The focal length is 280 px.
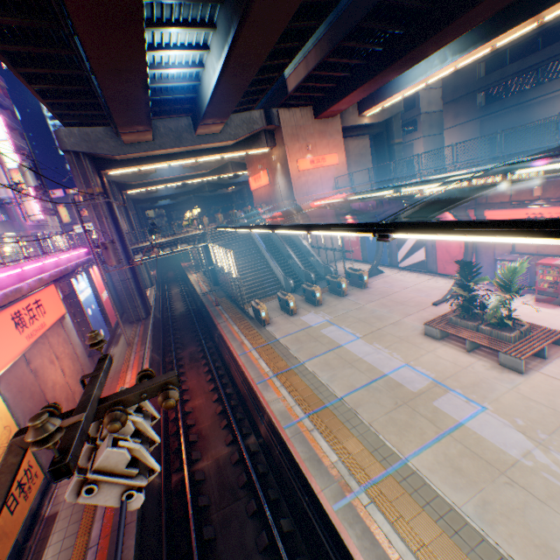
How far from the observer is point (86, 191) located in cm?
2114

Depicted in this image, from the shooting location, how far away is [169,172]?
116 feet

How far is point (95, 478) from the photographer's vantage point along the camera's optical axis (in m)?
1.76

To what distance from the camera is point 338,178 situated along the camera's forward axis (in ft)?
93.6

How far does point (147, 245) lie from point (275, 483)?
24.5 m

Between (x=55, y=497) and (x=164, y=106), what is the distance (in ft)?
72.2

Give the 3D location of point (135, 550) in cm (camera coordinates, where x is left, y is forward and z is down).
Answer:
(355, 686, 664)

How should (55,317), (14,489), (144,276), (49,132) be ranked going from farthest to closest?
(49,132)
(144,276)
(55,317)
(14,489)

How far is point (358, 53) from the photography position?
18.7 m

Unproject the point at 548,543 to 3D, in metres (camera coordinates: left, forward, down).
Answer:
(-5.16, 5.39, 5.08)

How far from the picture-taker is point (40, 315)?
37.7 feet

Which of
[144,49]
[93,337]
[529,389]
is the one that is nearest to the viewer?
[93,337]

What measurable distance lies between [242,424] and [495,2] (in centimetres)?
2204

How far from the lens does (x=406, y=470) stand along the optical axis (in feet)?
24.0

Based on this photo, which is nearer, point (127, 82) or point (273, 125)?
point (127, 82)

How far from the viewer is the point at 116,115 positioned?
52.7 ft

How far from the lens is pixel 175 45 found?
13508mm

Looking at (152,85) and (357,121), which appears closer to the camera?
(152,85)

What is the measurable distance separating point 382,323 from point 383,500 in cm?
931

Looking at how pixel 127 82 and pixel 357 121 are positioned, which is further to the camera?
pixel 357 121

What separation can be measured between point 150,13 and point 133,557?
18.1m

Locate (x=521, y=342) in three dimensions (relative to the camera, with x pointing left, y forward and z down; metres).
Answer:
(-8.83, 10.22, 2.28)

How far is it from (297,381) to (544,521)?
7.65 m
